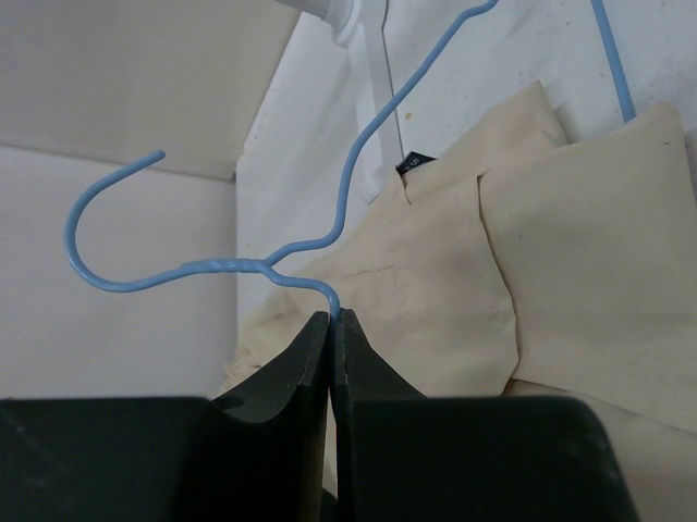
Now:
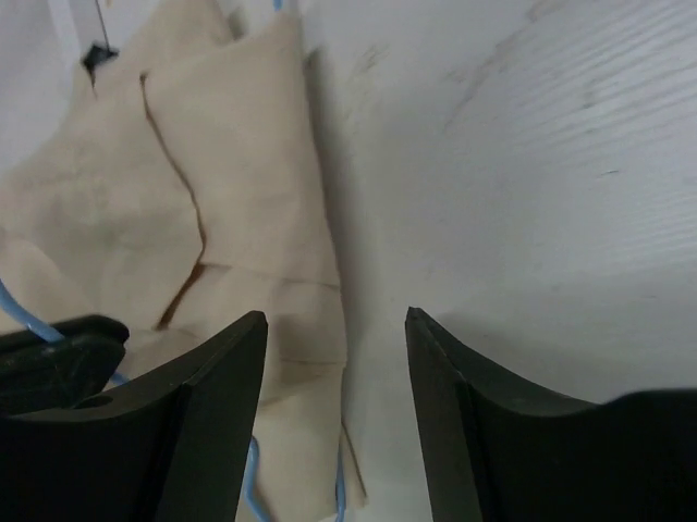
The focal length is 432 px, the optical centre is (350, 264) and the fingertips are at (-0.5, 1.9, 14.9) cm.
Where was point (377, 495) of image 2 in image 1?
out of view
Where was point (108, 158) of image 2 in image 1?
[419, 255]
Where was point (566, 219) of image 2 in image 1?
out of view
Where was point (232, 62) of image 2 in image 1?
[589, 158]
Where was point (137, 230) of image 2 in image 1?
[431, 329]
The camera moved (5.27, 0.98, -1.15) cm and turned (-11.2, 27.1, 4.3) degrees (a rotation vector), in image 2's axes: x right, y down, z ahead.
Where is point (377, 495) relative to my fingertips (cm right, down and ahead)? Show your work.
In image 1: out of view, so can't triangulate
Depth by eye ~ 20.5 cm
Right of the camera = (x - centre x) * depth / focal length = (377 - 350) * 20.5 / 432 = 1.3 cm
Down from the camera = (y - centre y) * depth / focal length = (495 - 264) * 20.5 / 432 = 11.0 cm
Offset = (right, down, depth) - fingertips = (1.3, 11.0, 20.5) - (-0.5, 1.9, 14.9) = (1.8, 9.1, 5.6) cm
Between the fingers? no
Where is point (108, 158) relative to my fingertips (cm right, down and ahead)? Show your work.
In image 1: (419, 255)
Lens distortion: small
Without the rotation = (419, 255) rotated by (11.2, -27.1, -4.3) degrees = (204, 168)
Parallax in x = 204 - 108 = 96 px
Pixels from centre = 204 - 350 = -146 px
Depth = (focal length * move right - pixels from centre * move ahead) / parallax = (432 * 5.27 - (-146) * (-1.15)) / 96 = (2276.64 - 167.9) / 96 = 2108.74 / 96 = 22.0 cm
Right of the camera ~ -12.5 cm
Down from the camera ~ -5.5 cm
Offset = (right, down, depth) - fingertips = (-12.5, -5.5, 22.0) - (-0.5, 1.9, 14.9) = (-12.0, -7.4, 7.1) cm
Between the fingers? no
